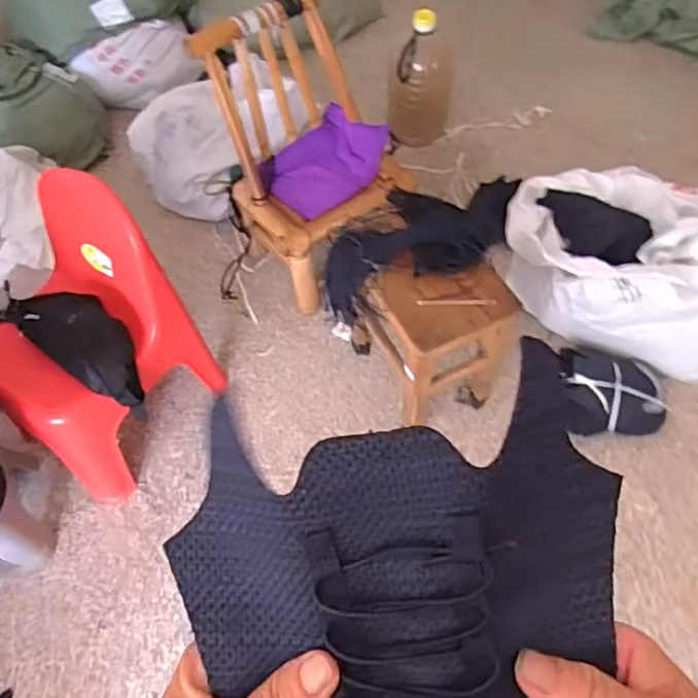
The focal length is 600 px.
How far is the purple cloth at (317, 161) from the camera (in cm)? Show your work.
Edges: (291, 210), (386, 125)
Real span ≈ 32.3 cm
Apparent span = √((386 - 291)² + (210 - 125)²) = 127 px
Depth = focal length × real span / apparent span = 600 × 32.3 / 127 = 152.6 cm
